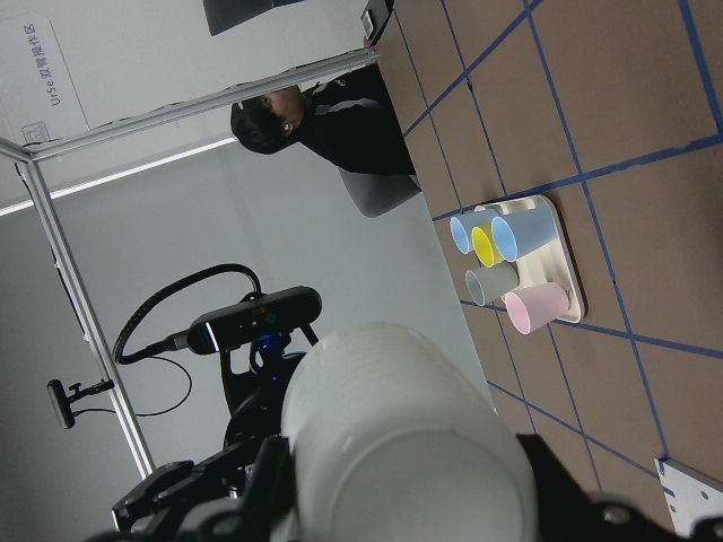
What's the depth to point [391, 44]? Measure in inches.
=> Point [391, 44] sits about 49.5 in away.
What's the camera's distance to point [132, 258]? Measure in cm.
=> Roughly 231.4 cm.
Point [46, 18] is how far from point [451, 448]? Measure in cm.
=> Roughly 279.5 cm in a straight line.
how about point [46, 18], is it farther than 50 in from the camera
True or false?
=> true
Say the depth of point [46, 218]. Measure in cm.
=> Around 127.0 cm.
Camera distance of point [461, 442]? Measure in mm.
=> Maybe 119 mm.
